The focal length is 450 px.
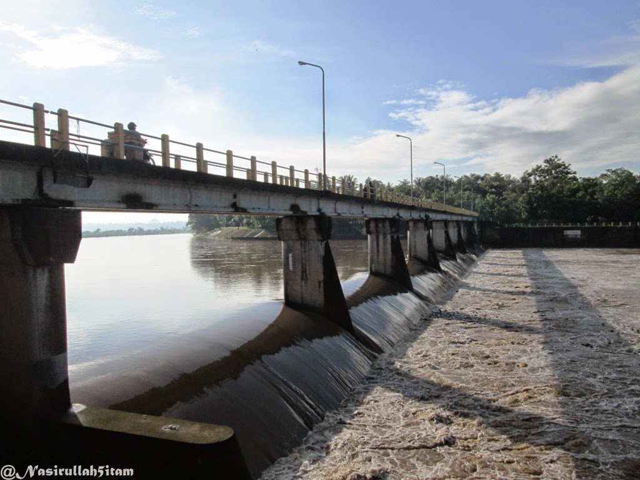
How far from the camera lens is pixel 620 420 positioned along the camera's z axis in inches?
506

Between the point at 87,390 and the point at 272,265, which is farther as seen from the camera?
the point at 272,265

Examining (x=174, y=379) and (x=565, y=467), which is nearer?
(x=565, y=467)

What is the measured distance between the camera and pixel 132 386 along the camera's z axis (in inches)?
485

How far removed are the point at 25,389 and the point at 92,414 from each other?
1.45 meters

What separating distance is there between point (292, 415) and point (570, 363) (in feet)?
38.6

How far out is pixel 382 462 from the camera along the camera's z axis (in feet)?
35.8

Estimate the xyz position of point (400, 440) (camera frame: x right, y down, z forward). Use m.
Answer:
(2.14, 5.30, 12.03)

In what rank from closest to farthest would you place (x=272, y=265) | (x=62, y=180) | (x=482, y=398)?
1. (x=62, y=180)
2. (x=482, y=398)
3. (x=272, y=265)

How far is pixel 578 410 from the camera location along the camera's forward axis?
1353 cm

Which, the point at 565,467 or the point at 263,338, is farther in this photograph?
the point at 263,338

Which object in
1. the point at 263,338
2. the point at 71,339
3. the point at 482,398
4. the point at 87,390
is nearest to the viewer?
the point at 87,390

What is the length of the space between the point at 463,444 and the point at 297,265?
1283cm

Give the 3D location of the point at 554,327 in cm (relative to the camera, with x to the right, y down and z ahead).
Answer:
(1210, 449, 2342)

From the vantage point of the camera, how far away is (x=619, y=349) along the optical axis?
19359mm

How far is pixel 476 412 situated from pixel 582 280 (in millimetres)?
32277

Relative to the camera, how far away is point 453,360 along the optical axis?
60.7 ft

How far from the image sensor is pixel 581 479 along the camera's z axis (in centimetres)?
1019

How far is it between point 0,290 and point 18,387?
2.00 meters

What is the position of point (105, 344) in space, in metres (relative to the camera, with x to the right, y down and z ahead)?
(-9.15, 4.47, 19.42)

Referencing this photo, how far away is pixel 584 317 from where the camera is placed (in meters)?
25.7

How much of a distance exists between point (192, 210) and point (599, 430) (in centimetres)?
1394

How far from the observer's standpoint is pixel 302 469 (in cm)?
1052
